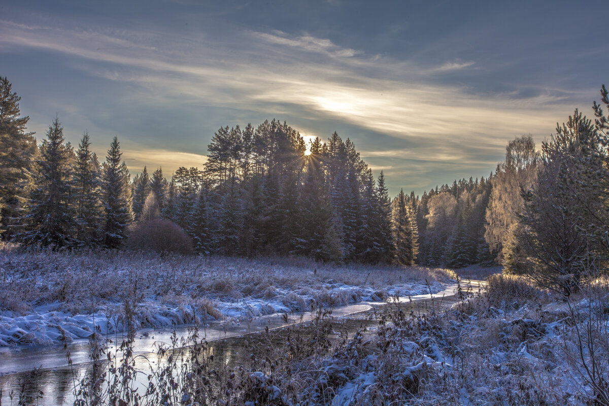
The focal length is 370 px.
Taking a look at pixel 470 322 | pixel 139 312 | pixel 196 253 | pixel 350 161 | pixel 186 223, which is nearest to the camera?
pixel 470 322

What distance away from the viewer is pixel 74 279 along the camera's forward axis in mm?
12617

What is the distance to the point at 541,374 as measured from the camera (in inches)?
196

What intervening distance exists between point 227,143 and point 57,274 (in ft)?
118

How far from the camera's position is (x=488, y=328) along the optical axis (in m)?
7.43

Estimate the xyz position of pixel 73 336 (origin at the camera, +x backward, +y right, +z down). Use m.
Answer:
(-9.09, -5.68, 3.29)

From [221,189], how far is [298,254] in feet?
50.8

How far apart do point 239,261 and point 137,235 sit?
28.5 feet

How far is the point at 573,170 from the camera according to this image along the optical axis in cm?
1098

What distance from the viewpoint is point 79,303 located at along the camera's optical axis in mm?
10875

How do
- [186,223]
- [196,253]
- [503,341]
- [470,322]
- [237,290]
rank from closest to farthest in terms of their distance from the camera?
[503,341]
[470,322]
[237,290]
[196,253]
[186,223]

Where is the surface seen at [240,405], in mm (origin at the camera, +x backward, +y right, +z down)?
(-4324, -751, 2365)

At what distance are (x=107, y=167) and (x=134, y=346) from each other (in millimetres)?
29826

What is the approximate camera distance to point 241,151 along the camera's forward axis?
48406 millimetres

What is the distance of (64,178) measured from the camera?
89.0 ft

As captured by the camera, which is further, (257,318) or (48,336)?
(257,318)

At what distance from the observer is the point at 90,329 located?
950 centimetres

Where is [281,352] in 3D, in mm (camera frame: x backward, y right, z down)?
(-6141, -383, 2482)

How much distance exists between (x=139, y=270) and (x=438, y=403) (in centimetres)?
1478

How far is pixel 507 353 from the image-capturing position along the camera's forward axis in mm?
6125

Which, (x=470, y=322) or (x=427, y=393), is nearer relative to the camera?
(x=427, y=393)

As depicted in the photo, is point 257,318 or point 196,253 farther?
point 196,253

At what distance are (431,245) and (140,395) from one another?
6308 cm
